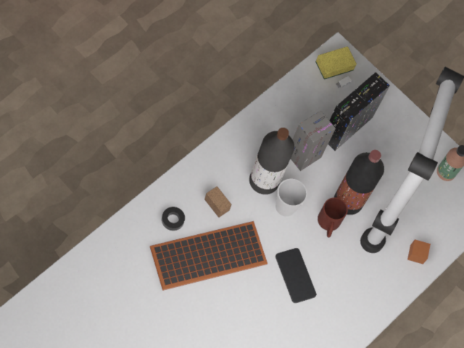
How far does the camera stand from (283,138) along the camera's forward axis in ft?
9.905

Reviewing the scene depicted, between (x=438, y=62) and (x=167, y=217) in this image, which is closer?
(x=167, y=217)

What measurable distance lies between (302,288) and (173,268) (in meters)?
0.358

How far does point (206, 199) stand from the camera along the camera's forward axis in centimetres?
323.6

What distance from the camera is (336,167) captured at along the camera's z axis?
3.353m

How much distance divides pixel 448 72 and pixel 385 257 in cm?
58.4

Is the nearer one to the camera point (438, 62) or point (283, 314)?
point (283, 314)

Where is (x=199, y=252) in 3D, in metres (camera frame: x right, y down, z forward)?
(-0.088, 0.215, 3.170)

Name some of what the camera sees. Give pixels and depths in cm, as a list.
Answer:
- cup (290, 196): 327.7 cm
- phone (296, 275): 319.0 cm

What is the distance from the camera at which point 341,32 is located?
168.85 inches

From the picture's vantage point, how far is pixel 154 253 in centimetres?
315.4

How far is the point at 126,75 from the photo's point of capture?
4095mm

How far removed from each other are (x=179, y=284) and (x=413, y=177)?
0.708 m

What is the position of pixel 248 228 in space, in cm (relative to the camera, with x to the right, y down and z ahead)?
(4.5, 15.2, 321.8)

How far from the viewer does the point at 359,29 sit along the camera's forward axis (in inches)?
169.54

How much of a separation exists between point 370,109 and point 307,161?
23.4 centimetres

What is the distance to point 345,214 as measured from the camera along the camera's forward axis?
3.208 metres

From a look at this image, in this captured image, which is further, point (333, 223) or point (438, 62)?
point (438, 62)
